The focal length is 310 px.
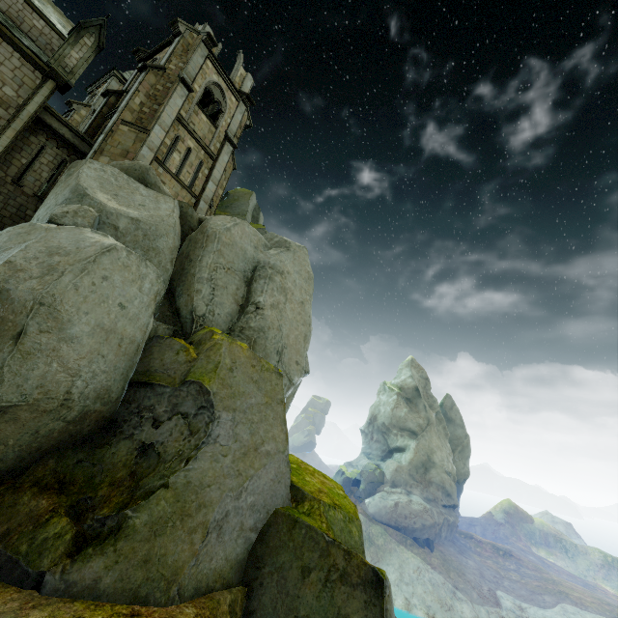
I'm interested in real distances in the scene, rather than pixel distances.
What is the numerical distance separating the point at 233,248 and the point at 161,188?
14.6ft

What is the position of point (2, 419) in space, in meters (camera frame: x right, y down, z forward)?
(-6.75, 2.43, 6.80)

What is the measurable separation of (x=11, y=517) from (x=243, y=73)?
1186 inches

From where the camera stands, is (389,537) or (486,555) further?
(486,555)

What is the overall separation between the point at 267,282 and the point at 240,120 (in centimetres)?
1545

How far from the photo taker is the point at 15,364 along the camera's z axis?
22.4 feet

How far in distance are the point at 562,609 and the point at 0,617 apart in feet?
166

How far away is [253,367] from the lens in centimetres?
1102

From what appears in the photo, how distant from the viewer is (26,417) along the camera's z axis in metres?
7.09

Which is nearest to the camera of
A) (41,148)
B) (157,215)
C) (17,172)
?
(157,215)

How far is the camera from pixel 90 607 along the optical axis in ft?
18.7

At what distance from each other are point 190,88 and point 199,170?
4574 mm

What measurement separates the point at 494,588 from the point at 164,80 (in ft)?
188

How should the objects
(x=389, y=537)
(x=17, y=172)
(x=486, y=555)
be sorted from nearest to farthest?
(x=17, y=172), (x=389, y=537), (x=486, y=555)

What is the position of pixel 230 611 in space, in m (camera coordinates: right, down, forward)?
(-1.79, 6.88, 7.03)

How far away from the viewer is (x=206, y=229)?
14.6 m

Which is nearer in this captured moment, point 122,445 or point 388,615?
point 388,615

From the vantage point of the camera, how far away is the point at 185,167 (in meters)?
19.3

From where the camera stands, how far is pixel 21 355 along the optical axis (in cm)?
688

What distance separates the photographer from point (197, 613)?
6.31 m

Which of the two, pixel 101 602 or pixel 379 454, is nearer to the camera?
pixel 101 602

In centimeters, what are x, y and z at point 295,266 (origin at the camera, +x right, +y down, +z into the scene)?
(-80, -258, 1898)

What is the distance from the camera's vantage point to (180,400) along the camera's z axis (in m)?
9.27
